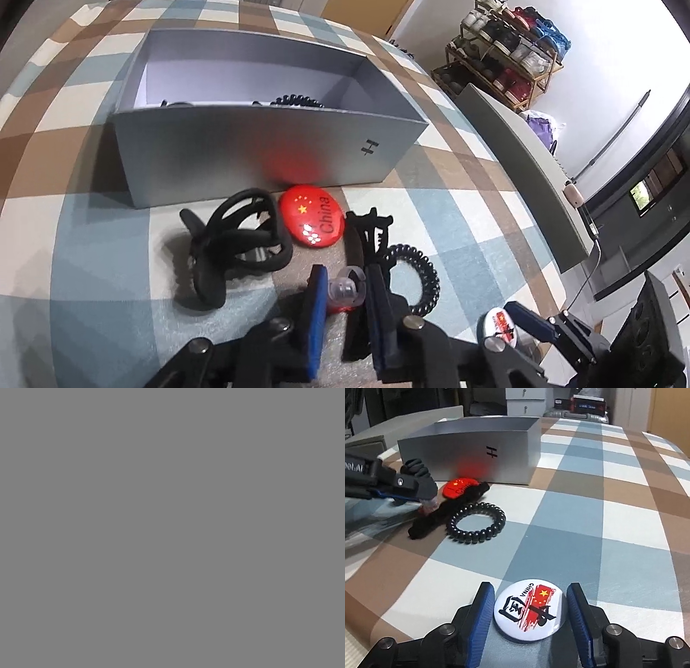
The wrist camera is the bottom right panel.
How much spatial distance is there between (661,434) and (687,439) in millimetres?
312

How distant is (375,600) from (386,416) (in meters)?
2.779

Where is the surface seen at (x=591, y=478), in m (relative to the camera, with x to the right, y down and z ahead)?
(0.092, -0.063, 0.254)

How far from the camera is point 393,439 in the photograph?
460mm

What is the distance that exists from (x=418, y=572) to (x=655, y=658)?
15.7cm

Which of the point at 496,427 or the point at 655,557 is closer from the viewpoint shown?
the point at 655,557

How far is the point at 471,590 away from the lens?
13.4 cm

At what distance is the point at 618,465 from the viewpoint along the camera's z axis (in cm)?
29.1

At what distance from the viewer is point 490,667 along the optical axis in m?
0.094

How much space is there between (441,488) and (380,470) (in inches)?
5.11

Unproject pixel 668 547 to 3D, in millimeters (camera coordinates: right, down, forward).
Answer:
(131, 16, 153)

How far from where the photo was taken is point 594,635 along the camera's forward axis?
69 millimetres

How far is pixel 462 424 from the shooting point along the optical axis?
0.999 ft

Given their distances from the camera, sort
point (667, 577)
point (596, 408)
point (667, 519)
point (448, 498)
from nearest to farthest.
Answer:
point (667, 577) < point (667, 519) < point (448, 498) < point (596, 408)

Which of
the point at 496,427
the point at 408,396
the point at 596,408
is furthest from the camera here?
the point at 408,396

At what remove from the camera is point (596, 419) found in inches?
49.38

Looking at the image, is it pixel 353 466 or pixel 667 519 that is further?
pixel 667 519

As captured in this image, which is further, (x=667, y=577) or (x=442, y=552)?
(x=442, y=552)

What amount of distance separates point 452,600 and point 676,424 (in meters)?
2.425

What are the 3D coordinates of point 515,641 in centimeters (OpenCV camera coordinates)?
(-0.2, 6.2, 10.6)

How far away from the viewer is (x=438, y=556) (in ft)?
0.527

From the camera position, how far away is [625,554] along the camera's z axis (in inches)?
5.96

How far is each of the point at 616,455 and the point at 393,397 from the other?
2540 millimetres
